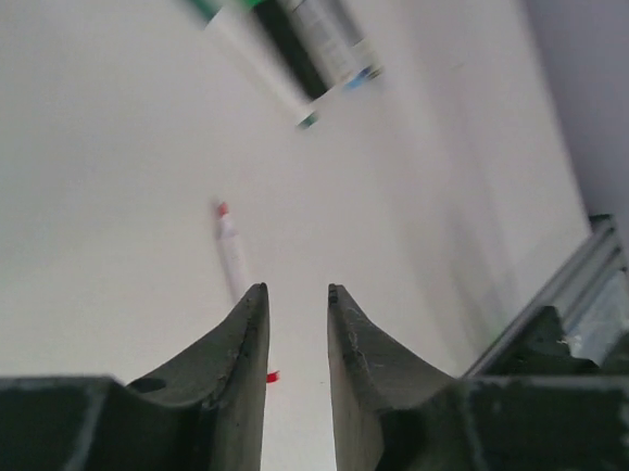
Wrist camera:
<question>Which has the larger depth value, the spot at <35, 295> or the spot at <620, 96>?</question>
<answer>the spot at <620, 96></answer>
<question>What is the depth value of the spot at <218, 144>?</question>
<answer>0.288 m</answer>
<question>i need the depth for the spot at <393, 181></question>
<answer>0.381 m</answer>
